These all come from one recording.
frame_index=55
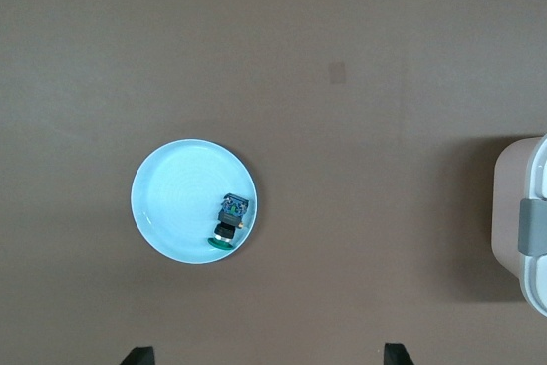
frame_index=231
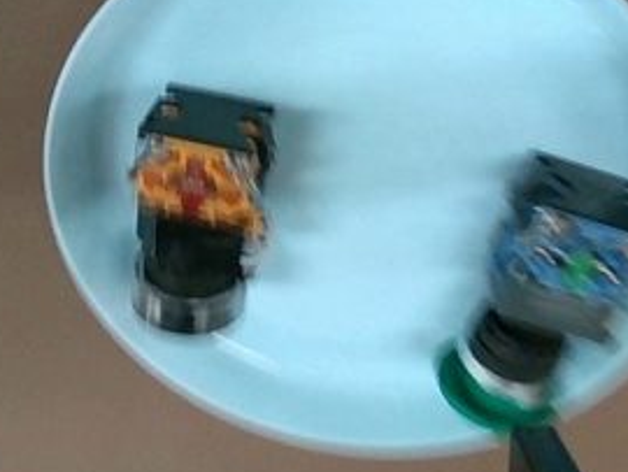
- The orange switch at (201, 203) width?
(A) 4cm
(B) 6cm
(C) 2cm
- (A) 4cm
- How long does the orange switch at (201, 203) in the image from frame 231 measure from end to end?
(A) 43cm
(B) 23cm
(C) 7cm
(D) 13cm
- (C) 7cm
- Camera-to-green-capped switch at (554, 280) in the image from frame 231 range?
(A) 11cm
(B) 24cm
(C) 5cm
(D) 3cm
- (B) 24cm
